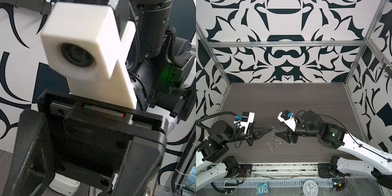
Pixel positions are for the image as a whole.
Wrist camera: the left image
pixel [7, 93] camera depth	76.6 centimeters
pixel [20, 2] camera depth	66.5 centimeters
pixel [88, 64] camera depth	12.0 centimeters
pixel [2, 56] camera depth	73.5 centimeters
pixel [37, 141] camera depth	15.4 centimeters
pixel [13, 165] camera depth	13.9 centimeters
